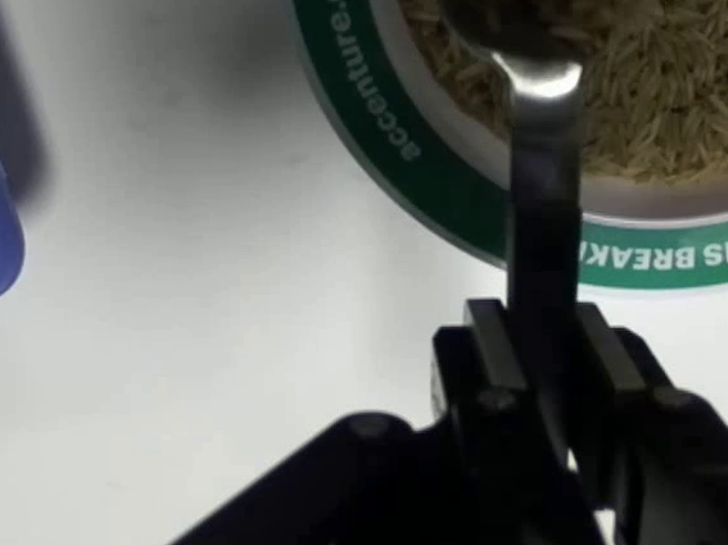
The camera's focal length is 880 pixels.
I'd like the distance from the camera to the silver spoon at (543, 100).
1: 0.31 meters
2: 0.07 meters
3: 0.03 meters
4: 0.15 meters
4
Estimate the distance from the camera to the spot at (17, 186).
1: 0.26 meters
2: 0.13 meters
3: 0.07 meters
1
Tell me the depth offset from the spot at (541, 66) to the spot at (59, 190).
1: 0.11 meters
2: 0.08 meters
1
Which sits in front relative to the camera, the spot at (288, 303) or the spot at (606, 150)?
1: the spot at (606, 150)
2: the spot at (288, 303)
1
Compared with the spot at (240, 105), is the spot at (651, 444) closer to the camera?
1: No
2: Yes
2
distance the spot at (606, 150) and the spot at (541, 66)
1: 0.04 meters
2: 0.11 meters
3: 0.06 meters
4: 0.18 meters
3
